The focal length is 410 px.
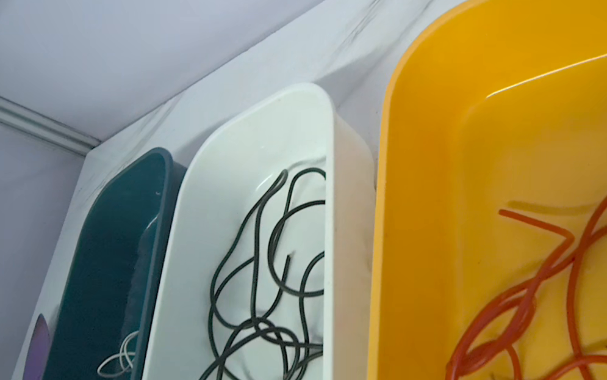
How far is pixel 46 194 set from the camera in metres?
0.784

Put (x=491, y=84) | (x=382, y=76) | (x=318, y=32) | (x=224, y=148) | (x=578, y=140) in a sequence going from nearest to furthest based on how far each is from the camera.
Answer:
(x=578, y=140) < (x=491, y=84) < (x=382, y=76) < (x=224, y=148) < (x=318, y=32)

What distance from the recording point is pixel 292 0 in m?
0.472

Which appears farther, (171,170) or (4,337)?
(4,337)

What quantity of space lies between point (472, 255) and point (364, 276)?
0.062m

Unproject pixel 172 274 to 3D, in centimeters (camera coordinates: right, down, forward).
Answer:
(-9.4, 5.8, 32.9)

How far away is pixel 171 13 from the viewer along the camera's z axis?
0.518 metres

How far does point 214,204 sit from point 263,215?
1.64 inches

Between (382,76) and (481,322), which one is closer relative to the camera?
(481,322)

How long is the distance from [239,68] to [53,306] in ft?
1.362

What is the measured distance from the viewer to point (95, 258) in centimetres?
47.4

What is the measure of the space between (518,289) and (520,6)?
133 mm

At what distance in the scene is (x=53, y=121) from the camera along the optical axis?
79.1 centimetres

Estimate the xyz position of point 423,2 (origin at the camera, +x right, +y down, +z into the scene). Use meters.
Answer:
(0.100, -0.144, 0.321)

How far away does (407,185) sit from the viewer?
0.213 m

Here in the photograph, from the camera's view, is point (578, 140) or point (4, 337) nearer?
point (578, 140)

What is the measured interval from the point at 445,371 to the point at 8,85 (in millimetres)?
766

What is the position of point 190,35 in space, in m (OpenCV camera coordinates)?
(-0.138, -0.185, 0.547)

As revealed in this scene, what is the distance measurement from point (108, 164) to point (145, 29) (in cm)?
23.6

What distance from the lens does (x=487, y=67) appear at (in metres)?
0.224

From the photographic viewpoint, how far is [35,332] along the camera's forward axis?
2.032 feet

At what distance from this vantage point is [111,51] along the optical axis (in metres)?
0.601

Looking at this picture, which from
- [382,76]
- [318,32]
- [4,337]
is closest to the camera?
[382,76]
